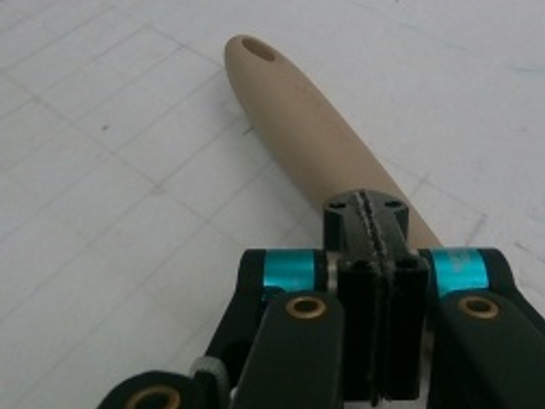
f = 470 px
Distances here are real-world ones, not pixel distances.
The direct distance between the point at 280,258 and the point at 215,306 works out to 3.8 centimeters.
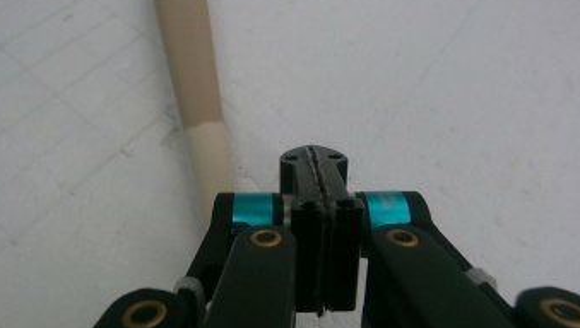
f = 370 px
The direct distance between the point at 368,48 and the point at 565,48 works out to 11.3 centimeters.
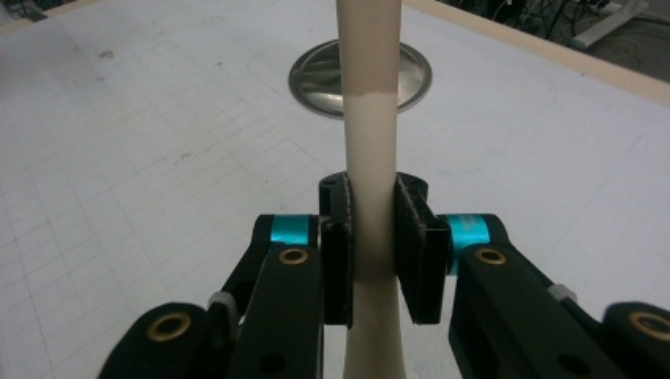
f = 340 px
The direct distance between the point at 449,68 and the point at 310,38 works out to 16.9 centimeters.
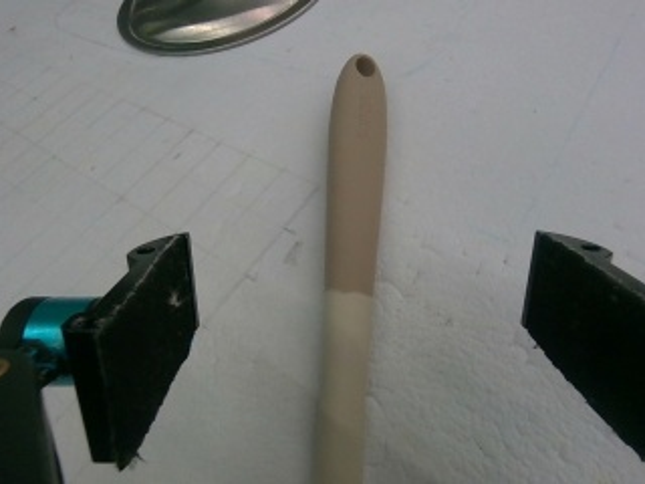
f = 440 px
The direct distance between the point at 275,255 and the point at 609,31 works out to 18.8 centimeters.
